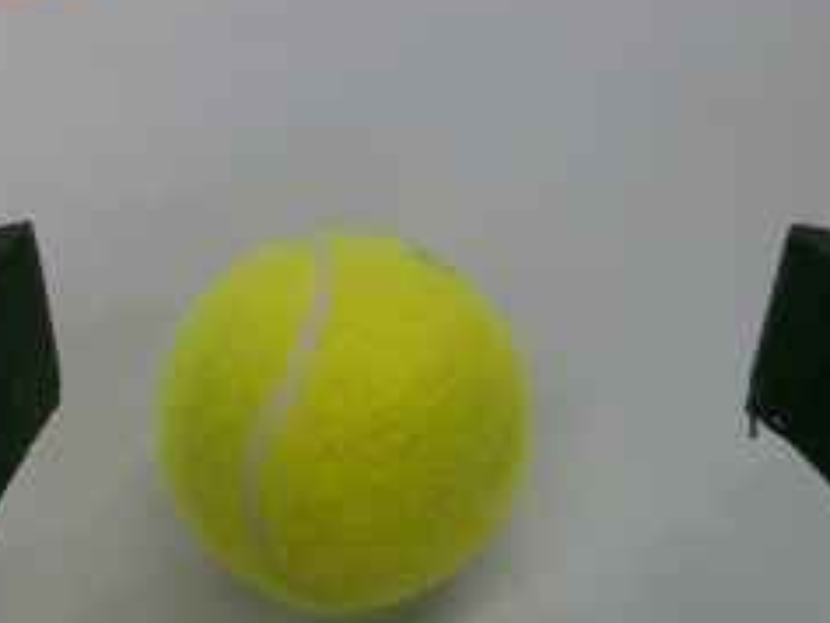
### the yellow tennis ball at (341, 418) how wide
60 mm

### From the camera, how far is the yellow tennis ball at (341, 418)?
108 mm

